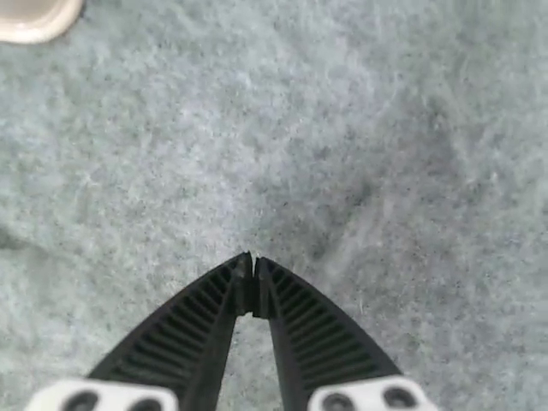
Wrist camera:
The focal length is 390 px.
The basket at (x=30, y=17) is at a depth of 4.8 inches.
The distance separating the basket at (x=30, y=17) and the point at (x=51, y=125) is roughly 1.3 inches.
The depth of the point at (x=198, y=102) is 5.3 inches.
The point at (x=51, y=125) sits 5.2 inches from the camera.
